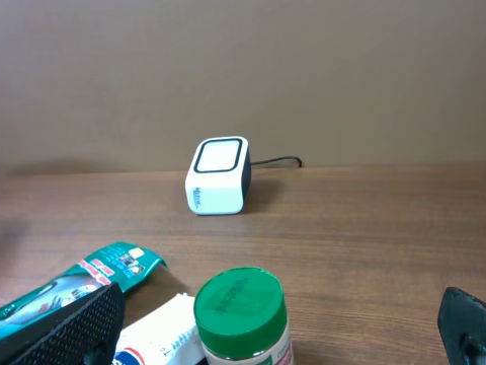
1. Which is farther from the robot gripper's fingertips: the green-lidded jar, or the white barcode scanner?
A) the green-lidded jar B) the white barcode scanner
B)
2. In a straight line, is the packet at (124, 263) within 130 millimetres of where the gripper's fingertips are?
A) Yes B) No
B)
